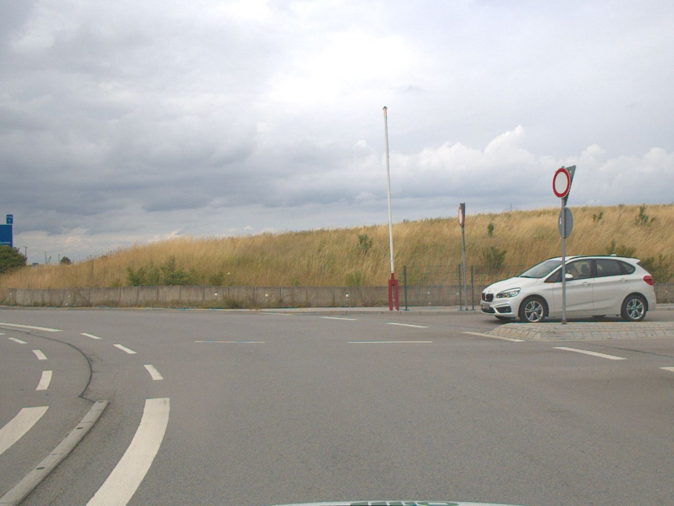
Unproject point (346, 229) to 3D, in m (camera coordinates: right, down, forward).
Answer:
(0.55, -1.28, 38.31)

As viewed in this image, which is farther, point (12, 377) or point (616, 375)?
point (12, 377)

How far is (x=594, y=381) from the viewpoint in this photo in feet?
27.1

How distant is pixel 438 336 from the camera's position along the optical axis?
45.1 ft

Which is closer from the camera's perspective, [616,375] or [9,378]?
[616,375]

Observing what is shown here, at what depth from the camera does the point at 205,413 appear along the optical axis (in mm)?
6878

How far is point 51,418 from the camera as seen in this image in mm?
6982

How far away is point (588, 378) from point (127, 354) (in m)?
7.66

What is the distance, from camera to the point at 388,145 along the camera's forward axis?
20409 millimetres

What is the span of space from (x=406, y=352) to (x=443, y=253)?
70.8 feet

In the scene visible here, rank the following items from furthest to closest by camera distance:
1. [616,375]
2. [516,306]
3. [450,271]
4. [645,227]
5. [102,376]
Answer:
1. [645,227]
2. [450,271]
3. [516,306]
4. [102,376]
5. [616,375]

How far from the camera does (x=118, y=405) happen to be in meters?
7.48

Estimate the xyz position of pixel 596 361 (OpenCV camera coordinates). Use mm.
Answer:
(3837, 1528, 9908)

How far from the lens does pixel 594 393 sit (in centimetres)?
757

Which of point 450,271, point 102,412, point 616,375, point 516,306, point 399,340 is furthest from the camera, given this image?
point 450,271

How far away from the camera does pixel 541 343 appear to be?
12.3 meters

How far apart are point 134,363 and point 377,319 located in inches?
358

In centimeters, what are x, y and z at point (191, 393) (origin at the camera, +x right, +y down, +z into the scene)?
(-171, 157, 811)

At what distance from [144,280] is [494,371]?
863 inches

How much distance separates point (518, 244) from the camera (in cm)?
3395

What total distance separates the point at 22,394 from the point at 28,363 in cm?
294

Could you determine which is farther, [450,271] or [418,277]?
[450,271]

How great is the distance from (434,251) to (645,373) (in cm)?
2463
